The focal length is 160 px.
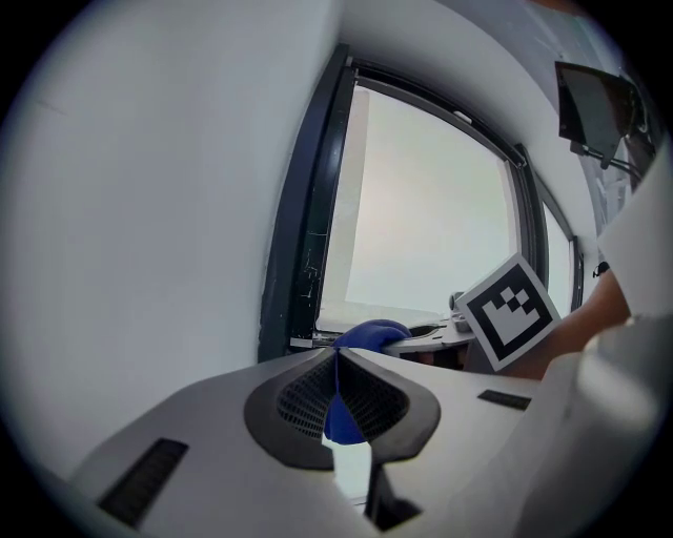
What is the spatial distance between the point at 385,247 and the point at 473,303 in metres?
0.263

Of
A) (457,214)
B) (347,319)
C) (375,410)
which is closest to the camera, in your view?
(375,410)

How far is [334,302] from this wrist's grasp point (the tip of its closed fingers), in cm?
21.5

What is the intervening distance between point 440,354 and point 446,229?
1.250 ft

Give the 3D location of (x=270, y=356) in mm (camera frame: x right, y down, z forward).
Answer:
(-87, 113, 183)

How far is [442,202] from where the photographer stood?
37.9 centimetres

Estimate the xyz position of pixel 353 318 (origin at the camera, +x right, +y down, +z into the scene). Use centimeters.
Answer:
(3.5, 10.3, 32.6)

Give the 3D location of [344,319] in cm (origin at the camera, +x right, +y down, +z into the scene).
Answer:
(1.5, 10.3, 31.9)

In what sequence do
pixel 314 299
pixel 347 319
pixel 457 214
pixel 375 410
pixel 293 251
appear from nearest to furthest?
pixel 375 410
pixel 293 251
pixel 314 299
pixel 347 319
pixel 457 214

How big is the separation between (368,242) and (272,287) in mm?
230

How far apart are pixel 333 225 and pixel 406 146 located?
337 millimetres

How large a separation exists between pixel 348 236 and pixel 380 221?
0.281 feet

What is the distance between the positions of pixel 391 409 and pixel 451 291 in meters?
0.429

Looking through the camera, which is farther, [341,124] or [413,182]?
[413,182]

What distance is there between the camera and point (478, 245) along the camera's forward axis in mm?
400

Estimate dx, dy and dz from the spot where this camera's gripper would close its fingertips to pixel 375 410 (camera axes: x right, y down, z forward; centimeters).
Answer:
(1.2, 1.9, -4.5)

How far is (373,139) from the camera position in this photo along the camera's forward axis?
0.353 m

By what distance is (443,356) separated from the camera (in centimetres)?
11.7

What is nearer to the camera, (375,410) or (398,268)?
(375,410)

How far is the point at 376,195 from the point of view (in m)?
0.348

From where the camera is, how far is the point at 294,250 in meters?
0.201

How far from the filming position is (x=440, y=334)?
0.129 meters

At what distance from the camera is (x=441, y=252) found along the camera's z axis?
0.372 meters

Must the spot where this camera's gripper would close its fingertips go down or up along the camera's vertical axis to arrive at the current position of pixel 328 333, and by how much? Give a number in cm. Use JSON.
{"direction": "down", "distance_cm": 5.6}

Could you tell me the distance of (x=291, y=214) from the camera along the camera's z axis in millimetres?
200

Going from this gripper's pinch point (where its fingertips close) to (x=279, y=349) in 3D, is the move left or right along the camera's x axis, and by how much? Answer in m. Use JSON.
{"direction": "left", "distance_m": 0.084}

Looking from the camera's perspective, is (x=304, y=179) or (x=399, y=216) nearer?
(x=304, y=179)
